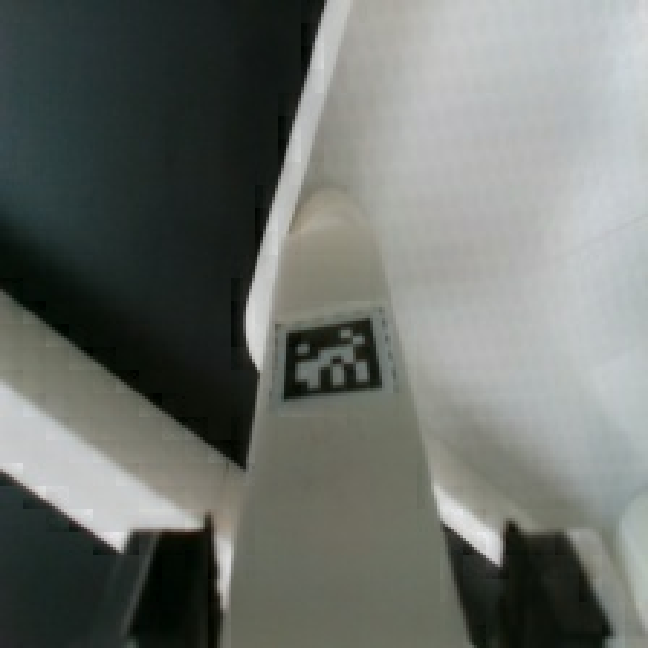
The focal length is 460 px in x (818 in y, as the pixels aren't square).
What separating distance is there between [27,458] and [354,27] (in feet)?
0.475

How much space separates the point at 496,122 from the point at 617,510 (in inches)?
4.52

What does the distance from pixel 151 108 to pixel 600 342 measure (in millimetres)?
181

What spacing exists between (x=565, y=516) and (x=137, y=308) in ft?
0.620

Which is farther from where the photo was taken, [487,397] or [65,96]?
[487,397]

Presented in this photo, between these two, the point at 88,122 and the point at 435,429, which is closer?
the point at 88,122

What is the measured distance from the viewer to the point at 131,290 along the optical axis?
0.182 m

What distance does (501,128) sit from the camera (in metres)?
0.167

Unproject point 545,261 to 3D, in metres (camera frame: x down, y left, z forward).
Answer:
(-0.012, -0.084, 0.178)

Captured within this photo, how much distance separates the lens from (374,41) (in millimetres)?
161

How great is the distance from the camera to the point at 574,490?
19.9 cm

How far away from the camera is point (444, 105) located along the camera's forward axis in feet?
0.542

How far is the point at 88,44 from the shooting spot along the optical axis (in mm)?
163

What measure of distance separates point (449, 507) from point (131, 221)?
140 millimetres

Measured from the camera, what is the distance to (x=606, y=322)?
0.599ft

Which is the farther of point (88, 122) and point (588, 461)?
point (588, 461)

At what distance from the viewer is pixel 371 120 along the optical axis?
16.6cm

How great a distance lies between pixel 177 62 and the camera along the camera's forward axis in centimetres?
16.4

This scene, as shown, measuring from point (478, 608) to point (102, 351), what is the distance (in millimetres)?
178

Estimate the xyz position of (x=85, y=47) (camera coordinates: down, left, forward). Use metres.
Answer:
(-0.054, 0.087, 0.164)

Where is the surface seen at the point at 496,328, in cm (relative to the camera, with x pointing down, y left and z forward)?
(0.2, -6.7, 18.3)
